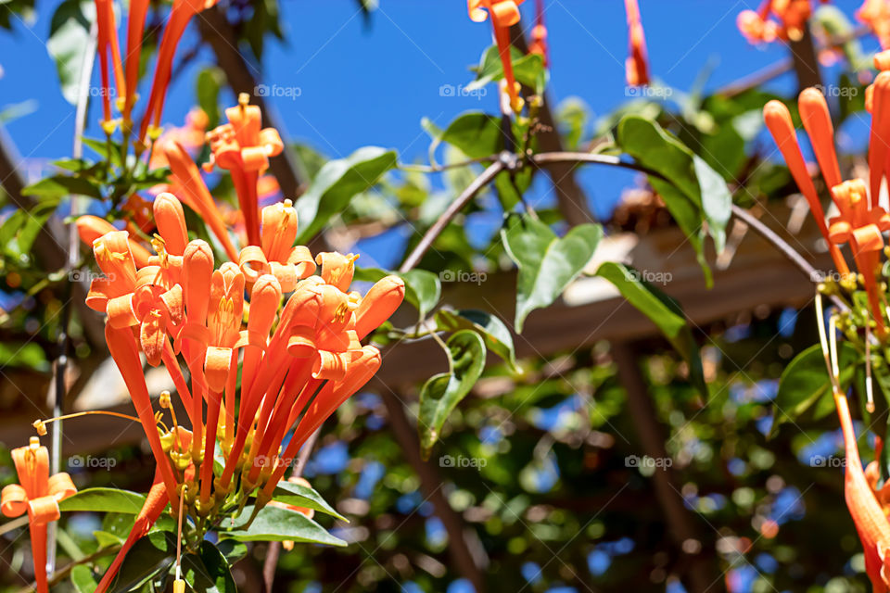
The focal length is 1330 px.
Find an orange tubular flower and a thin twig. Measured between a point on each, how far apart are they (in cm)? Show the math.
Orange tubular flower: pixel (798, 169), depth ≈ 38.1 cm
Thin twig: pixel (451, 214), depth ≈ 42.1 cm
Difference across the image ≈ 10.0 cm
Depth difference = 42.1 - 38.1 = 4.0 cm
Total distance = sqrt(difference across the image^2 + depth difference^2) = sqrt(10.0^2 + 4.0^2) = 10.8 cm
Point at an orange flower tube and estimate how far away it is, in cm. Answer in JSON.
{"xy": [140, 397], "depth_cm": 32.2}
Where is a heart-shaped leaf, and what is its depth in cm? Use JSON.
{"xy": [680, 183], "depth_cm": 42.2}
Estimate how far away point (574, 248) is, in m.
0.410
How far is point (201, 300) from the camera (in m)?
0.310
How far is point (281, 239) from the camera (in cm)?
33.4
